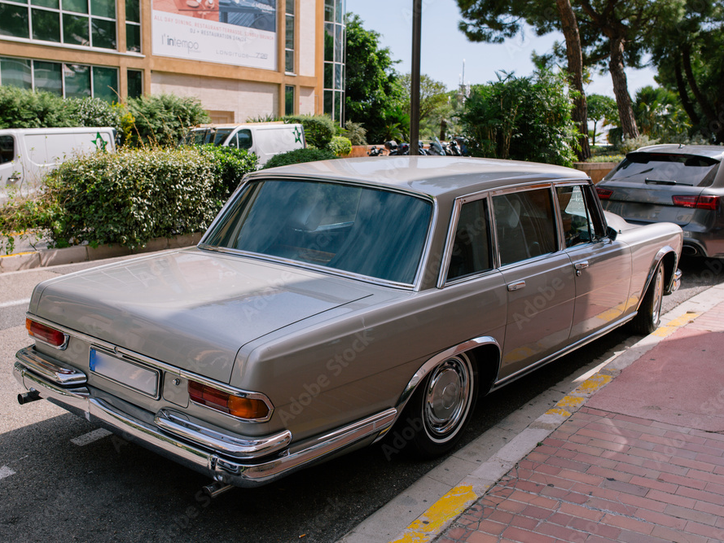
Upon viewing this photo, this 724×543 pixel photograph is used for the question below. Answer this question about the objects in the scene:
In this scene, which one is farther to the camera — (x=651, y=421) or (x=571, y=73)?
(x=571, y=73)

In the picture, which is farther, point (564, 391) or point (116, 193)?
point (116, 193)

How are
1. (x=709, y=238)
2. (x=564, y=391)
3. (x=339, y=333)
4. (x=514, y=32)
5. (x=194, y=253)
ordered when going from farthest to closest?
(x=514, y=32)
(x=709, y=238)
(x=564, y=391)
(x=194, y=253)
(x=339, y=333)

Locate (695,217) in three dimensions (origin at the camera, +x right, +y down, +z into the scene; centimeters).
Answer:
(417, -67, 835)

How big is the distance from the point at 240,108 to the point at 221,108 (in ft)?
3.92

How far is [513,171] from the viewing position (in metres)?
4.49

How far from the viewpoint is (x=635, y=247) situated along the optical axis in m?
5.50

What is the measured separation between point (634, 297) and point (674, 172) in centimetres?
385

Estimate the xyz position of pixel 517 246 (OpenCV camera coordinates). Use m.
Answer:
(0.98, -0.16, 4.22)

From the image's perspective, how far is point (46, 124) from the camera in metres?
19.3

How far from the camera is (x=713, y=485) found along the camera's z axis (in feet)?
11.6

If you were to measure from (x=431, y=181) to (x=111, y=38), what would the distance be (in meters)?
25.0

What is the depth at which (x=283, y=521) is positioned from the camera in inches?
128

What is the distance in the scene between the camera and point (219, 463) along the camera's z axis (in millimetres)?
2692

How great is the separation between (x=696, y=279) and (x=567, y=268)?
5518mm

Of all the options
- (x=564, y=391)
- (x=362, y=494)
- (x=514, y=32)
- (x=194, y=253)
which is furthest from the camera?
(x=514, y=32)

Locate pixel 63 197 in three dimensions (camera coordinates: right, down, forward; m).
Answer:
(-4.35, -1.08, 9.76)

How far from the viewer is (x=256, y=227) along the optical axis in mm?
4116

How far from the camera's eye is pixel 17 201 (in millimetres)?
9850

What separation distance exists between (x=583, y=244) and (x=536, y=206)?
2.17 feet

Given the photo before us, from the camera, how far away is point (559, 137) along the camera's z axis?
13.6m

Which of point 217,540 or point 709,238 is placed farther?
point 709,238

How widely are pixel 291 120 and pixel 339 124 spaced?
308 inches
